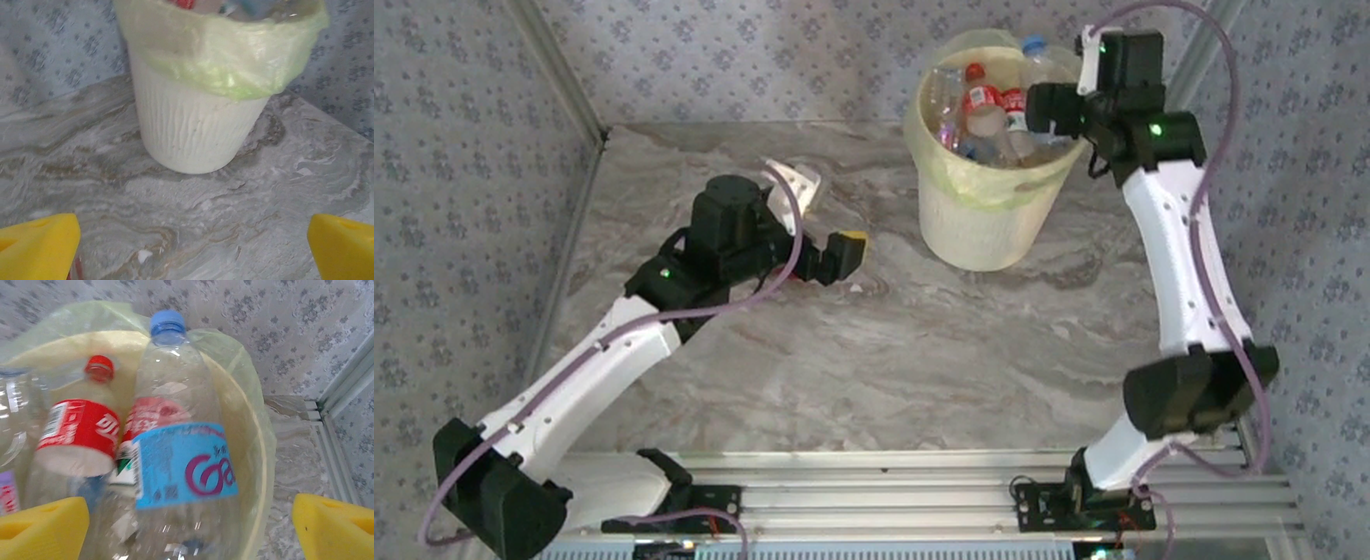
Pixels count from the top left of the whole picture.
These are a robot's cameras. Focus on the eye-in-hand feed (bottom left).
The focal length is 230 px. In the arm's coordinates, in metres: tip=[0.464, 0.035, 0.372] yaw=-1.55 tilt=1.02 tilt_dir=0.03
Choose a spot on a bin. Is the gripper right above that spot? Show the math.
Bin: at (256, 455)
Going straight down, the gripper lands at: (191, 523)
Gap right in the picture ≈ 0.048 m
Gap up in the picture ≈ 0.046 m
Picture right, in the arm's axes = (cos(yaw), sin(yaw)) = (cos(-1.55), sin(-1.55)) = (0.021, -1.000)
Picture up, in the arm's axes = (-sin(yaw), cos(yaw)) = (1.000, 0.021)
Move = gap right · picture right + gap up · picture up = 0.048 · (0.021, -1.000) + 0.046 · (1.000, 0.021) = (0.047, -0.047) m
New position = tip + move = (0.464, 0.035) + (0.047, -0.047) = (0.511, -0.012) m
Length of the move = √(0.047² + (-0.047)²) = 0.066 m
Lined up (within 0.02 m)? 0.066 ≥ 0.02, so no
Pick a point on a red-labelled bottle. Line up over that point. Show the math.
Red-labelled bottle: at (79, 434)
Going straight down, the gripper lands at: (191, 523)
Gap right in the picture ≈ -0.085 m
Gap up in the picture ≈ 0.067 m
Picture right, in the arm's axes = (cos(yaw), sin(yaw)) = (cos(-1.55), sin(-1.55)) = (0.021, -1.000)
Picture up, in the arm's axes = (-sin(yaw), cos(yaw)) = (1.000, 0.021)
Move = gap right · picture right + gap up · picture up = -0.085 · (0.021, -1.000) + 0.067 · (1.000, 0.021) = (0.065, 0.086) m
New position = tip + move = (0.464, 0.035) + (0.065, 0.086) = (0.529, 0.121) m
Length of the move = √(0.065² + 0.086²) = 0.108 m
Lined up before the move (within 0.02 m)? 0.108 ≥ 0.02, so no
